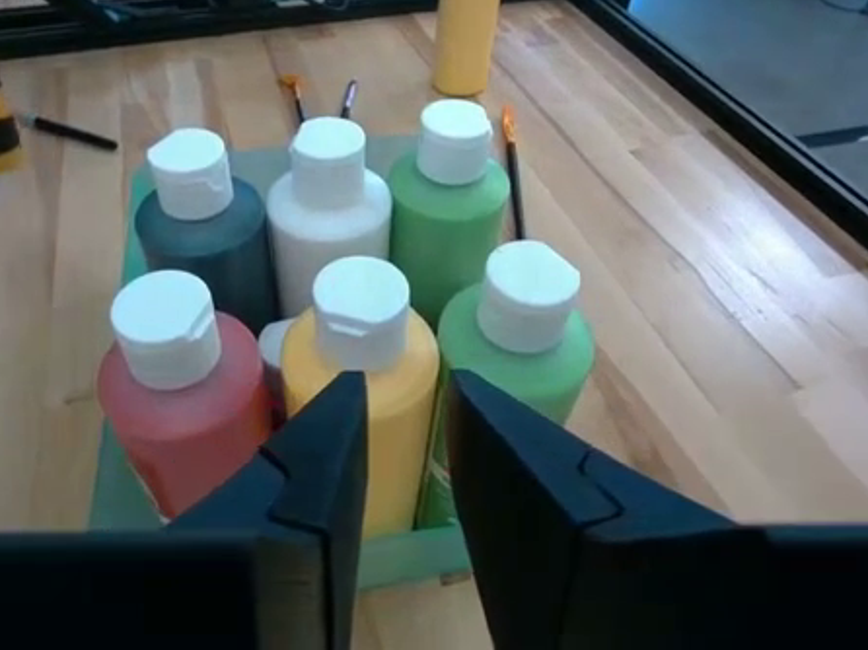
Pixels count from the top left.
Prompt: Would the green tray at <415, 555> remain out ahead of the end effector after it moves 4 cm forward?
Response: yes

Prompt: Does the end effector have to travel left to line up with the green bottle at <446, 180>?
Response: no

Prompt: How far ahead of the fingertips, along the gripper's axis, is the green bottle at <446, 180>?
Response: 14.8 cm

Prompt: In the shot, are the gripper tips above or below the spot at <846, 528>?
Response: above

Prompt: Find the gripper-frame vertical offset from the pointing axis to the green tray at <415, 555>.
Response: 12.5 cm down

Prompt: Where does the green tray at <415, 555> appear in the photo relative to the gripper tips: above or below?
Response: below

